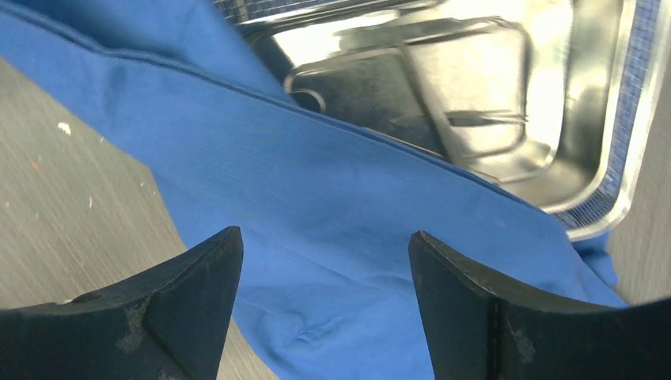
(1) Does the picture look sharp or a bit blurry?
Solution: A bit blurry
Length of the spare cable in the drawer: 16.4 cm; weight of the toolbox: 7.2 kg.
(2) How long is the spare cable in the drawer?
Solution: 16.4 cm
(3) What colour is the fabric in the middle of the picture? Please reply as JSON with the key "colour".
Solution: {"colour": "blue"}
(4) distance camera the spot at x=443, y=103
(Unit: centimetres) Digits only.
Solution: 25.9
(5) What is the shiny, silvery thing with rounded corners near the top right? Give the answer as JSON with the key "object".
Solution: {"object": "metal tray"}
